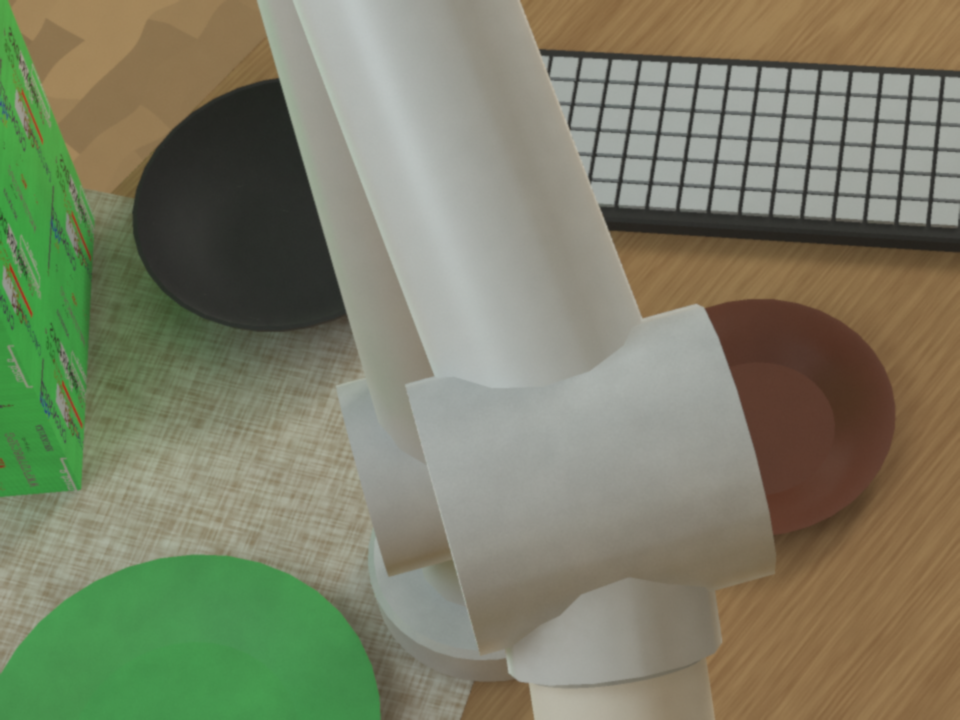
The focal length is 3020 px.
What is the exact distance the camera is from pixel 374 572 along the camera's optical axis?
1715 millimetres

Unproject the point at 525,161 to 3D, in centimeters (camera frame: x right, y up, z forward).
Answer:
(1.7, 7.4, 112.6)

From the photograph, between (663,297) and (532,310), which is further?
(663,297)

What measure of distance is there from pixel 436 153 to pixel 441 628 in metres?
0.609

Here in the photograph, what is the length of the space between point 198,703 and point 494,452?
2.165ft

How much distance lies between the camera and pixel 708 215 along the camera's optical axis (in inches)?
72.61

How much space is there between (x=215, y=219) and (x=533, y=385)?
0.811 metres

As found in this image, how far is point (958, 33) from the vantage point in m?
1.913

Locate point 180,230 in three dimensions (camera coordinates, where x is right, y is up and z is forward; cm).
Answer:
(-18.7, 8.1, 188.3)

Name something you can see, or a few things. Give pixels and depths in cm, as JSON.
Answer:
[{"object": "keyboard", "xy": [766, 147], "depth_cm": 186.3}]

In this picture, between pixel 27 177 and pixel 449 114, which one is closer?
pixel 449 114

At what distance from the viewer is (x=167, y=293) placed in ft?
5.990

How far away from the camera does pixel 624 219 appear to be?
6.074ft

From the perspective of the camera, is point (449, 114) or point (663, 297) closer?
point (449, 114)

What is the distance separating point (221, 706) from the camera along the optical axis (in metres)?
1.715

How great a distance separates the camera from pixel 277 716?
67.21 inches

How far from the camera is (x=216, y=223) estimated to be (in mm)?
1896

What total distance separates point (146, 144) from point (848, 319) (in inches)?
42.09
